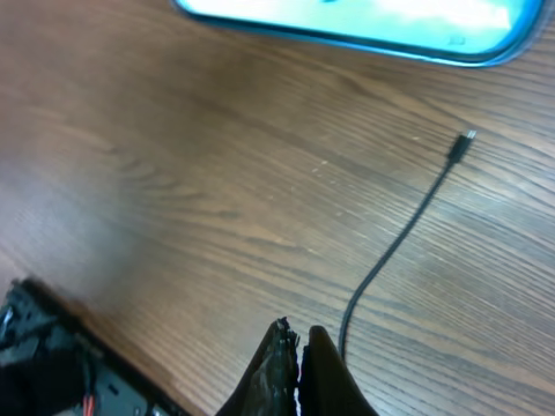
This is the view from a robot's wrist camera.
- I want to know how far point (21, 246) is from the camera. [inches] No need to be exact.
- 20 inches
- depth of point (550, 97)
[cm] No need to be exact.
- 27 centimetres
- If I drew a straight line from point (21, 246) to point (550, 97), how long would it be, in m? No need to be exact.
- 0.61 metres
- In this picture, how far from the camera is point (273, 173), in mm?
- 360 millimetres
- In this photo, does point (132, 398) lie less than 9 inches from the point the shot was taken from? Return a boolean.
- false
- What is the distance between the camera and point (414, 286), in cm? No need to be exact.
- 30 centimetres
